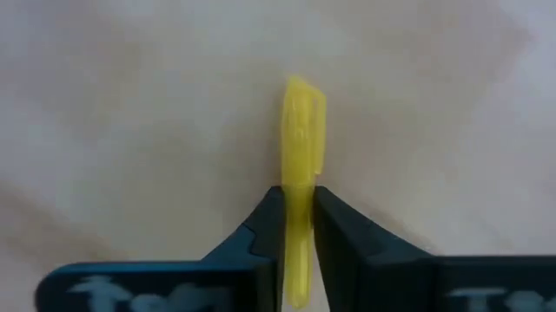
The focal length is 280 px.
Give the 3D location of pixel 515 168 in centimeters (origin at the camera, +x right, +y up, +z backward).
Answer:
(11.5, -0.7, -13.4)

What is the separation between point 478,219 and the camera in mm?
137

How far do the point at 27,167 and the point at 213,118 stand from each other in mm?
81

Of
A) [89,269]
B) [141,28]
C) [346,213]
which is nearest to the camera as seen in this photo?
[89,269]

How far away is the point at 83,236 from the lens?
4.87 inches

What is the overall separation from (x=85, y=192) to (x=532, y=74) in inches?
8.12

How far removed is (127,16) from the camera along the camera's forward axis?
11.2 cm

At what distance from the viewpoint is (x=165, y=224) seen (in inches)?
4.95

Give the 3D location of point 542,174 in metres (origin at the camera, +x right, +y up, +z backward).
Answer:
(0.129, -0.010, -0.136)

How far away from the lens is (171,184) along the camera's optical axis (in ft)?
0.41

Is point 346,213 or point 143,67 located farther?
point 143,67

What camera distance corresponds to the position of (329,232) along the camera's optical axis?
8.2cm

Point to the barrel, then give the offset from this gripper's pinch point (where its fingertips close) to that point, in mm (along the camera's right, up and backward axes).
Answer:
(300, 178), offset (-1, 9, -6)

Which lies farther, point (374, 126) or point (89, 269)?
point (374, 126)

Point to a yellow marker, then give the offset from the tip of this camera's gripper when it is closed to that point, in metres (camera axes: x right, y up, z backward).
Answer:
(302, 113), offset (0.000, 0.035, -0.005)

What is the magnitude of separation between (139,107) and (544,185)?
0.19 metres

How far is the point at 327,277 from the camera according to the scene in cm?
8.7

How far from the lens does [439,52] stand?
0.12m

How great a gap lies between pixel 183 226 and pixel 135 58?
7.4cm
